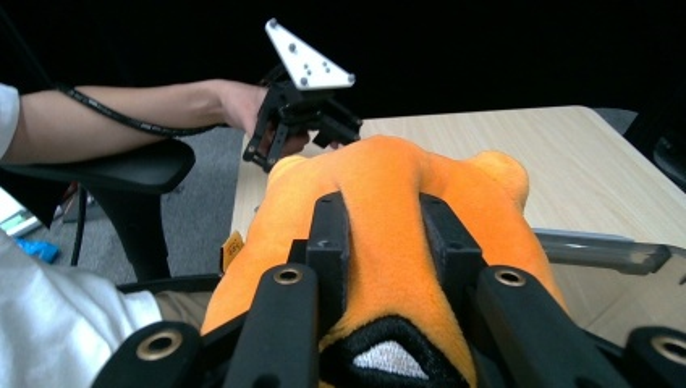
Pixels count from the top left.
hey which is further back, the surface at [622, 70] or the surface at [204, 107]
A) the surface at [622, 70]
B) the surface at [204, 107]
A
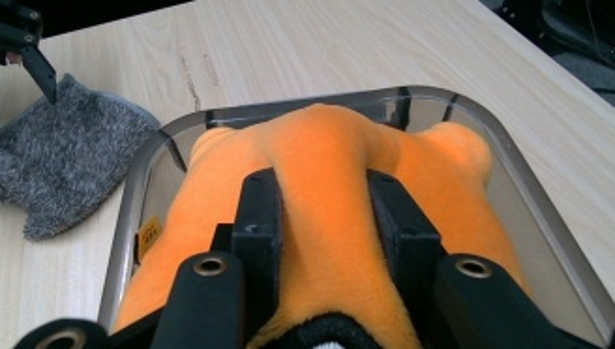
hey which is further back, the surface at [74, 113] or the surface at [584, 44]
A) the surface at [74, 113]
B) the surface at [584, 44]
B
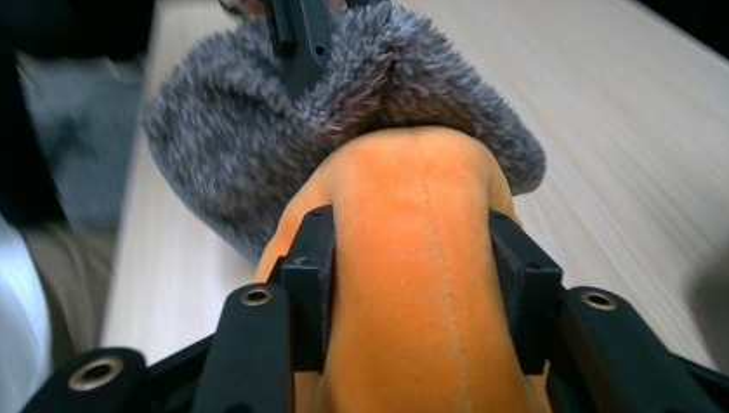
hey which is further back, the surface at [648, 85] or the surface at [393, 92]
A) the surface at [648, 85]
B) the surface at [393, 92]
A
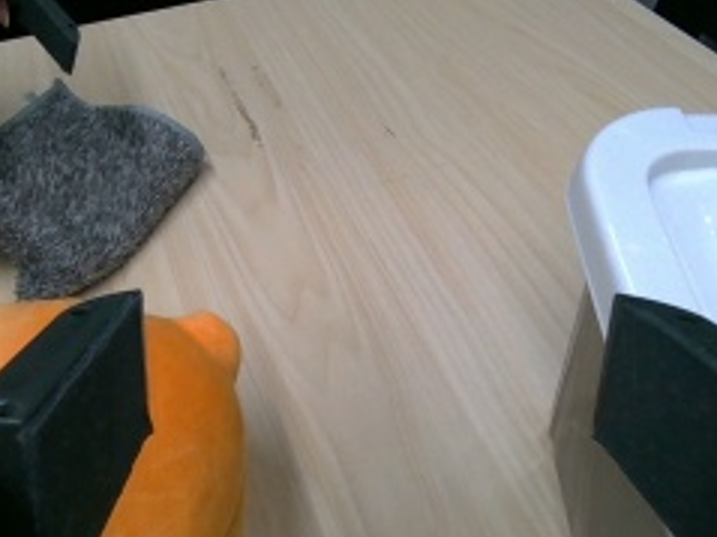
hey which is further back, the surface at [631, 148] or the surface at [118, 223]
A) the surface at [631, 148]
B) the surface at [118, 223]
B
